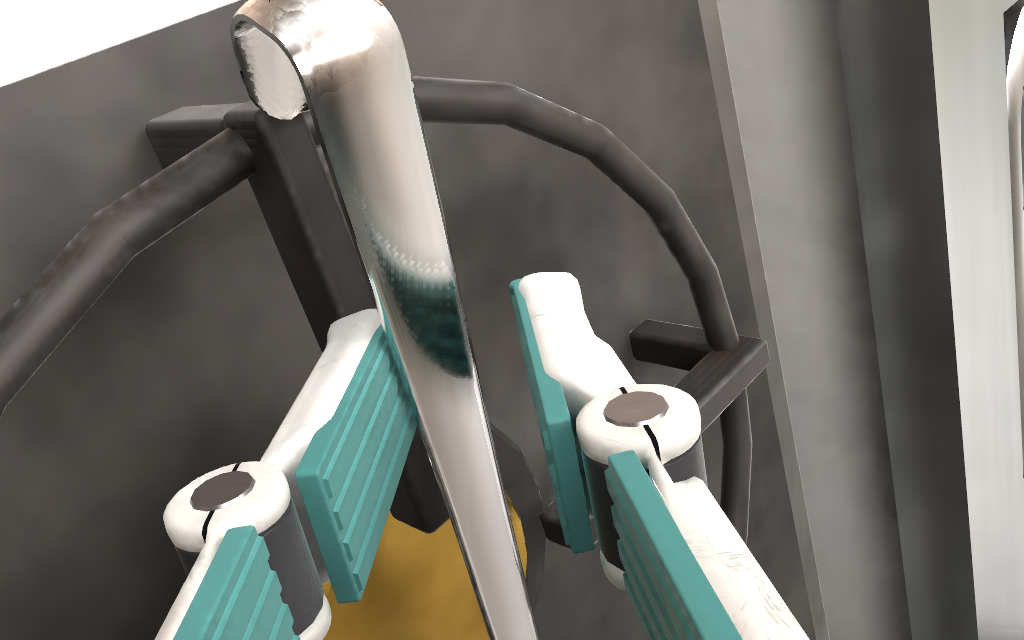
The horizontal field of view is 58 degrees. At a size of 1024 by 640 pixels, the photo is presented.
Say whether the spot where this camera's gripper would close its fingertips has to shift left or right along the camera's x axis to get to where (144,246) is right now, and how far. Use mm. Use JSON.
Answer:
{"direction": "left", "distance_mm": 53}

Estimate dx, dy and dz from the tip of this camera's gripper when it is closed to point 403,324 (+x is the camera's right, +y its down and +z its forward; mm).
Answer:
(-9, -12, -5)

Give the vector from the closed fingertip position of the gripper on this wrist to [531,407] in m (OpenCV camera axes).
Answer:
(0.017, 0.015, 0.125)

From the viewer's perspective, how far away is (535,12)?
0.275 meters

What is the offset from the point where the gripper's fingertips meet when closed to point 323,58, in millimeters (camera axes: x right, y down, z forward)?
(-18, -53, -30)

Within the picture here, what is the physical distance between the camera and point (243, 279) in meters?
0.220

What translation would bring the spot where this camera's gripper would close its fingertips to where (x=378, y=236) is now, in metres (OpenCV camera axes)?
(-0.012, -0.027, -0.015)

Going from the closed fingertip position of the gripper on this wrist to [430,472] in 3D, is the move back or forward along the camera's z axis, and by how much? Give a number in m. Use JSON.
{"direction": "forward", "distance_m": 0.033}

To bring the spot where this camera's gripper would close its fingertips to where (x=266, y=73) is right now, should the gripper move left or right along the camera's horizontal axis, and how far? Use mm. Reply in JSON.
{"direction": "left", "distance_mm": 31}

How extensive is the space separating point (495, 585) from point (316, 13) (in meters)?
0.125

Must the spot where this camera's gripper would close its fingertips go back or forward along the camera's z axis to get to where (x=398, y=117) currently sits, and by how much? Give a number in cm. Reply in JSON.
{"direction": "back", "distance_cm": 1.8}

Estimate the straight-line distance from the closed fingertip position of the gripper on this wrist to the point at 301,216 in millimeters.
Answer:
43

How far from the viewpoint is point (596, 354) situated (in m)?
0.147

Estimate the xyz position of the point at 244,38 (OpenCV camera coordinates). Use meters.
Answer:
(-0.044, -0.046, 0.152)

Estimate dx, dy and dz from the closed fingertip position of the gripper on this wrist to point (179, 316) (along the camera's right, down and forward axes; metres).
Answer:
(-0.065, -0.013, 0.039)

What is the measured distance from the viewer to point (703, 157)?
1.131 feet

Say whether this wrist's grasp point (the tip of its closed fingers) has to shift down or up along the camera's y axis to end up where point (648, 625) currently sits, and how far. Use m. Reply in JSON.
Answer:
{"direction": "down", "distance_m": 0.026}

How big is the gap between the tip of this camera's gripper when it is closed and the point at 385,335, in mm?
16
